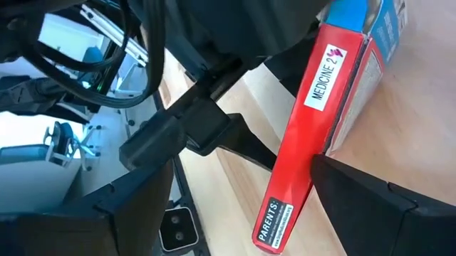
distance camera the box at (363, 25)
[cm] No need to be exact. around 9 centimeters
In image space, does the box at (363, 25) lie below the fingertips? nope
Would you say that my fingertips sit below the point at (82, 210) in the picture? nope
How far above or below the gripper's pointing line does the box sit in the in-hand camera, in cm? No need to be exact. up 6 centimeters
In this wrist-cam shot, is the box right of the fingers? yep
